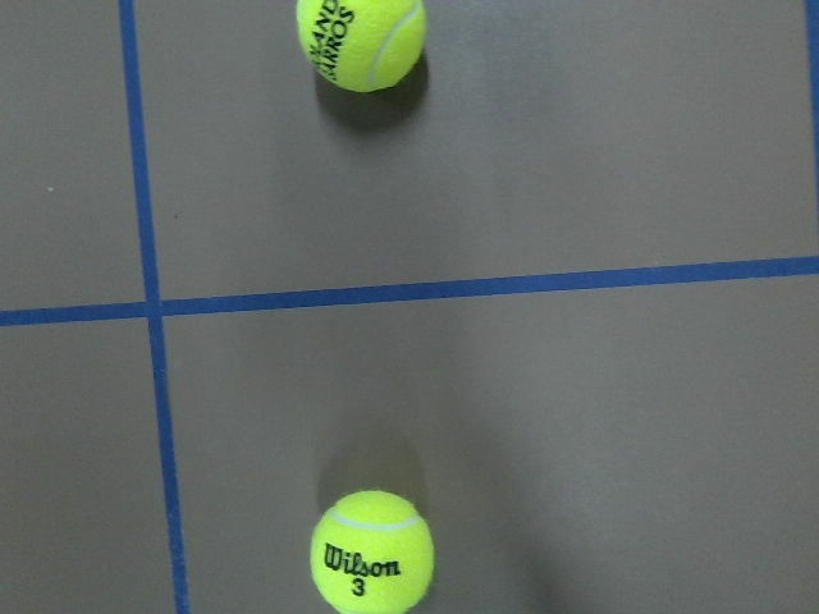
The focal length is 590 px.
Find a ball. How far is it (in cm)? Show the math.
Position in the image: (362, 44)
Opposite edges: (302, 46), (422, 46)
Apparent size = 422 - 302 = 120 px
Physical size ≈ 6.3 cm
Distance from the camera = focal length * physical size / apparent size = 590 * 6.3 / 120 = 31.0 cm
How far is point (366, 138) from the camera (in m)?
0.357
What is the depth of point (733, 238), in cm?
33.7
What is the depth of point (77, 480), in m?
0.392
